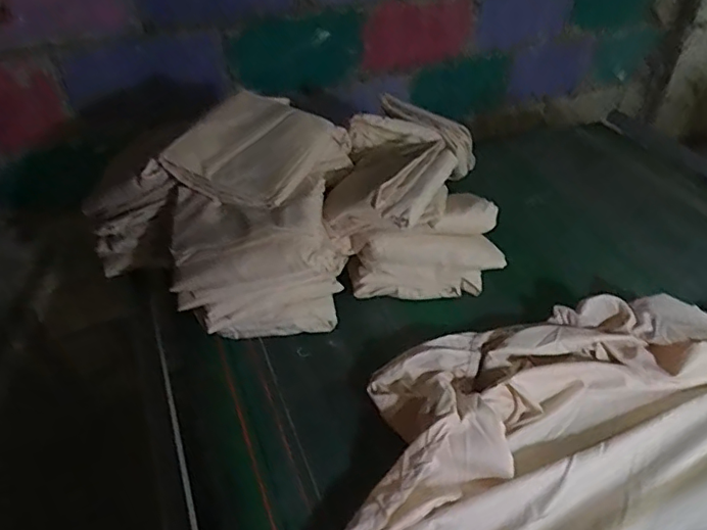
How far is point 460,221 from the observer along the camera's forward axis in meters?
0.93

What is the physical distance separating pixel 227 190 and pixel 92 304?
81.8cm

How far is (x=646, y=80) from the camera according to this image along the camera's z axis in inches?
93.50

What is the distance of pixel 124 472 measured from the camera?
191.8 cm

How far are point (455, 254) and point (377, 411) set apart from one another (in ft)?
1.01

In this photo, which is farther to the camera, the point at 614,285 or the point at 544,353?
the point at 614,285

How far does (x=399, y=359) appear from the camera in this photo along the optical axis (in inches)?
31.77

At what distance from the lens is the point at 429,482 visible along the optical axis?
2.262ft

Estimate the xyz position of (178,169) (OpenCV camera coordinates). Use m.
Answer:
(-0.274, -0.150, 0.890)

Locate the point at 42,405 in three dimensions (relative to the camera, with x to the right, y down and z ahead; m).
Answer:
(-0.972, 0.440, 1.752)

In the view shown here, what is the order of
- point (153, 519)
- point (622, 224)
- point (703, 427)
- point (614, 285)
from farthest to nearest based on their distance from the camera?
point (153, 519)
point (622, 224)
point (614, 285)
point (703, 427)

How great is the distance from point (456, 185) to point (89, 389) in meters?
1.31

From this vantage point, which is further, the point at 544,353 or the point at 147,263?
the point at 147,263

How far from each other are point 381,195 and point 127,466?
154.7cm

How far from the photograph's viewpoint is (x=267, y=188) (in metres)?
0.91

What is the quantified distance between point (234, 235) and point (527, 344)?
454 mm

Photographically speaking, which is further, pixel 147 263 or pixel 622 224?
pixel 622 224

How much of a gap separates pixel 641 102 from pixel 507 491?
226.2 centimetres

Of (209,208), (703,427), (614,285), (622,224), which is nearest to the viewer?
(703,427)

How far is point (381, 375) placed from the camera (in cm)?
79.6

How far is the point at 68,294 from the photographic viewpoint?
1.47m

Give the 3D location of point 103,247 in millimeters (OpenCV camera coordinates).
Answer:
(-444, -31, 1005)

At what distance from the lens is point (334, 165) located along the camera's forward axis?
105.3 cm
